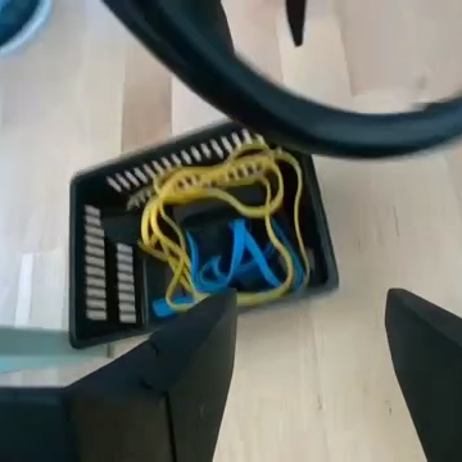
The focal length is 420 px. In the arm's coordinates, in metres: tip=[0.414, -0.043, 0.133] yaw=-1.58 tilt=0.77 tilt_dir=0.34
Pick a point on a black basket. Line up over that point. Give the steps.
Black basket: at (118, 277)
Spot straight below the gripper: (368, 353)
Gap right in the image: about -0.159 m
Gap up in the image: about 0.052 m
Image right, in the arm's axes = (cos(yaw), sin(yaw)) = (cos(-1.58), sin(-1.58)) = (-0.009, -1.000)
Image up, in the arm's axes = (-sin(yaw), cos(yaw)) = (1.000, -0.009)
Move = gap right * image right + gap up * image up = -0.159 * (-0.009, -1.000) + 0.052 * (1.000, -0.009) = (0.053, 0.159) m
Target = tip + move = (0.414, -0.043) + (0.053, 0.159) = (0.467, 0.116) m
Length of the move = sqrt(0.053^2 + 0.159^2) = 0.168 m
Lined up already (within 0.02 m)? 0.168 >= 0.02, so no
